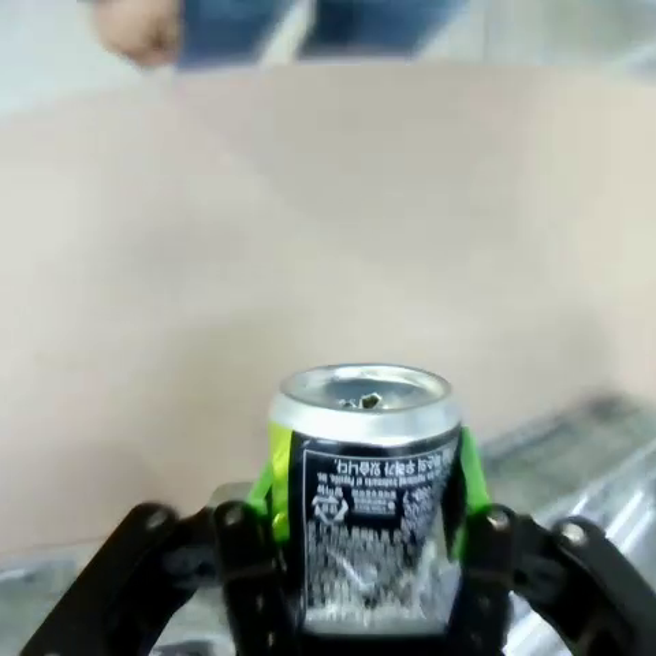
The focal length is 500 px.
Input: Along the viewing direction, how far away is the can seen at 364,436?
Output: 4.3 in.
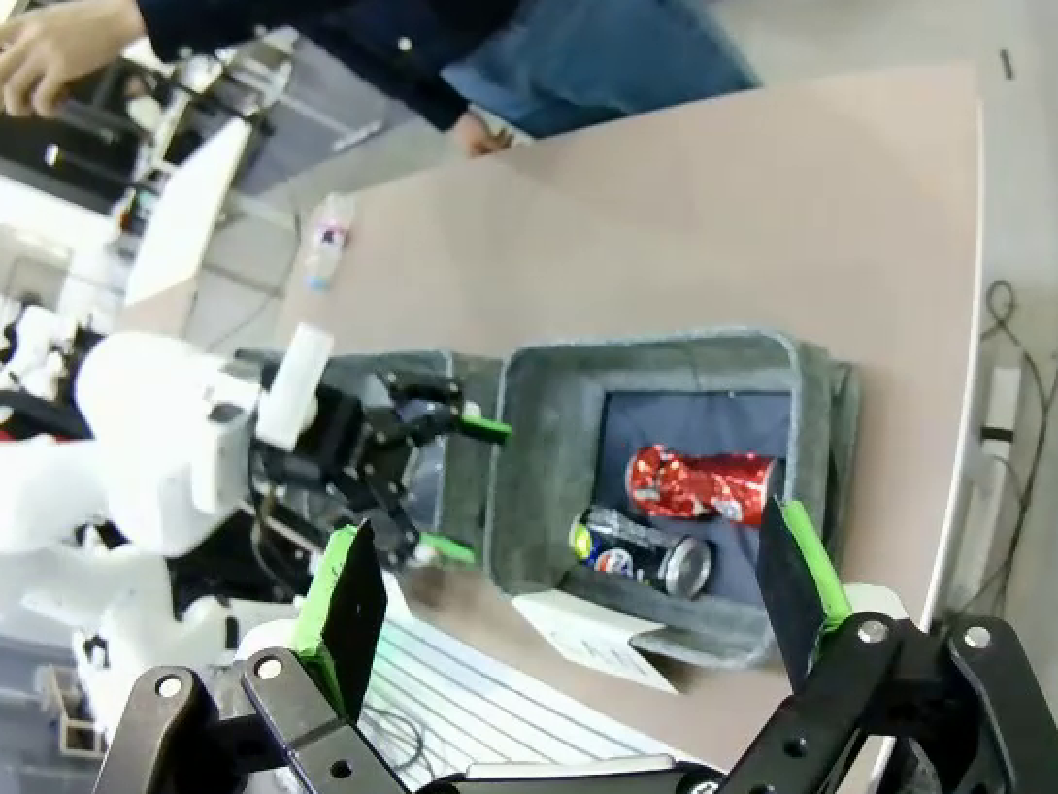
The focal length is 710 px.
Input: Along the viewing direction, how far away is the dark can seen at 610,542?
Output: 22.5 in.
